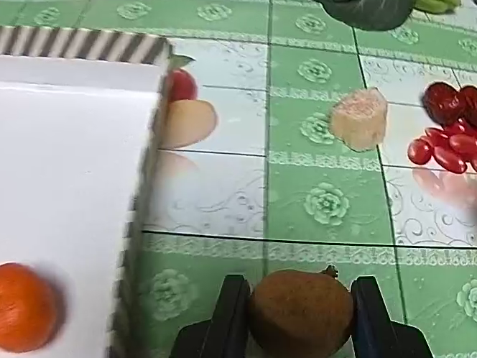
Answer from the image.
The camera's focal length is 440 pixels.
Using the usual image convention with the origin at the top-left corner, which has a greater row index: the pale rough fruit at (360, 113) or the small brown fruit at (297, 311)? the small brown fruit
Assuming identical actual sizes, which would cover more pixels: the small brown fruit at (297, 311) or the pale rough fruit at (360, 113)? the small brown fruit
